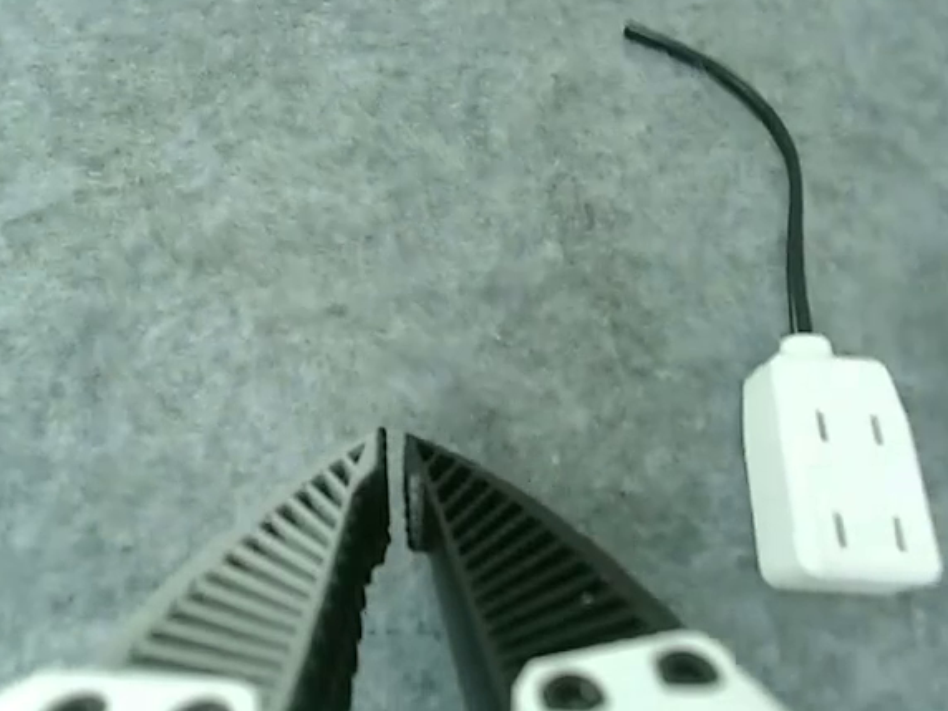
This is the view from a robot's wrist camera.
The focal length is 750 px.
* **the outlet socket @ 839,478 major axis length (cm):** 5.7
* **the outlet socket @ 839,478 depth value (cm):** 15.1
